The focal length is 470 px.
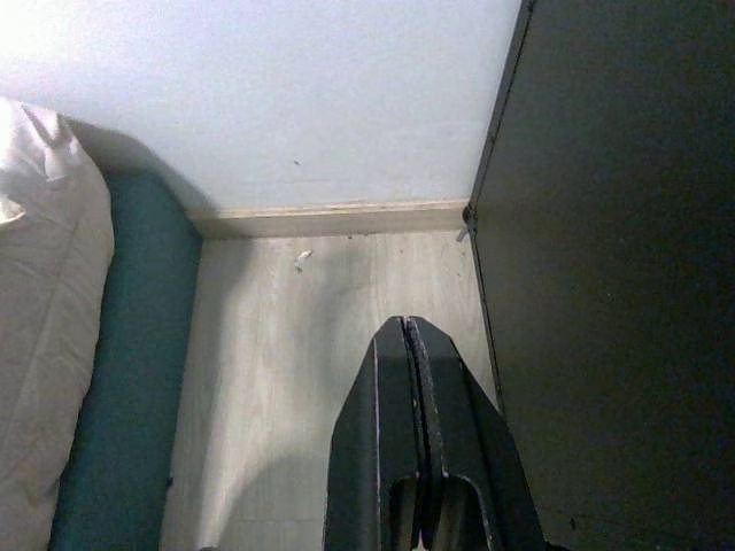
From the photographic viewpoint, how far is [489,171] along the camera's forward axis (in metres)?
0.60

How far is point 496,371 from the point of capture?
65.9 cm

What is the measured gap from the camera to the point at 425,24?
48.7cm

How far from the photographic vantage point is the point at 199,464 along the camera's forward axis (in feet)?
2.31

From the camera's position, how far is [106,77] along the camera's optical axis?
21.43 inches

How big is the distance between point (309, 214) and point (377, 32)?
361 millimetres

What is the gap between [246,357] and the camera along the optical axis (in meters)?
0.78

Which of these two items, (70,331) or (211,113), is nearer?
(70,331)

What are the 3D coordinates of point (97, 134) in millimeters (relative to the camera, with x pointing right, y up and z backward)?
(-371, 188, -629)

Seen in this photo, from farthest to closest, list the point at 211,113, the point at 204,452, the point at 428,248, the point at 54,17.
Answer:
the point at 428,248
the point at 204,452
the point at 211,113
the point at 54,17

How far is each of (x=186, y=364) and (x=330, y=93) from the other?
1.616 feet

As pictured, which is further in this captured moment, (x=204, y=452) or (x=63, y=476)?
(x=204, y=452)

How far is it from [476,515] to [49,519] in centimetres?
56.2

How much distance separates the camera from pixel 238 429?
72.4cm

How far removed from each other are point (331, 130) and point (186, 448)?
0.52 metres

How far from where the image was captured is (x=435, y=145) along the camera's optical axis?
2.148 feet

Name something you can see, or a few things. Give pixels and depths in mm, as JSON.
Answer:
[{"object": "floor", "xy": [310, 346], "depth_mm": 777}]

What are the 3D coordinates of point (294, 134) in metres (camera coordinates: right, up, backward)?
(-0.104, 0.188, -0.635)
